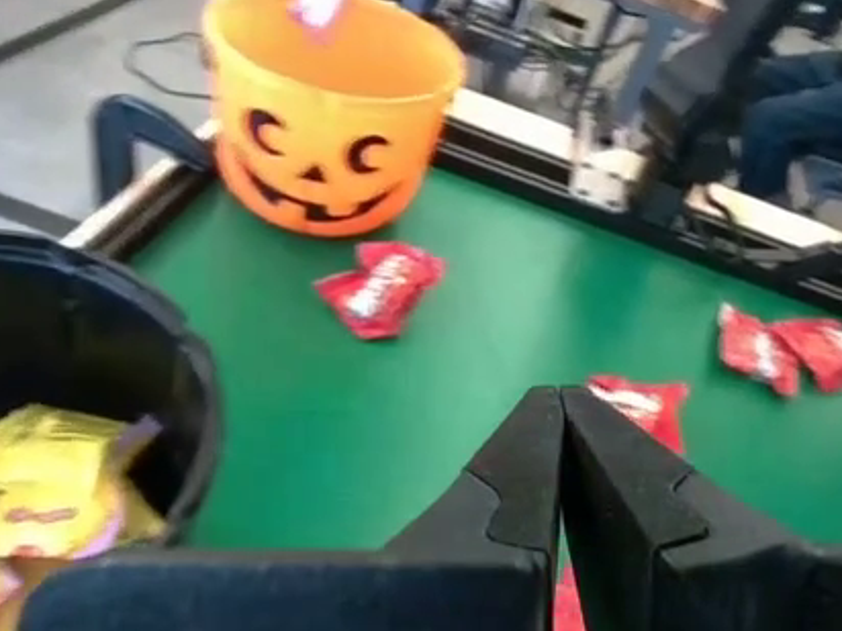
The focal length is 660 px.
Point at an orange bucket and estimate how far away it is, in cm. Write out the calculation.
Location: (332, 101)
Endpoints: (213, 84), (435, 140)
Span in the image = √((435 − 213)² + (140 − 84)²) = 229 px
Actual span ≈ 14.8 cm
Distance = focal length × actual span ÷ span in the image = 660 × 14.8 ÷ 229 = 42.7 cm
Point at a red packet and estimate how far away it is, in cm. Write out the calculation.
Location: (755, 356)
Endpoints: (720, 330), (797, 372)
Span in the image = √((797 − 720)² + (372 − 330)²) = 88 px
Actual span ≈ 7.1 cm
Distance = focal length × actual span ÷ span in the image = 660 × 7.1 ÷ 88 = 53.2 cm
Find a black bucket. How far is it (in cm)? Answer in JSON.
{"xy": [1, 321], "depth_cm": 26.9}
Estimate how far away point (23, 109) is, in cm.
184.6
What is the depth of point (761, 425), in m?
0.50
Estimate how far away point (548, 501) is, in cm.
6.7
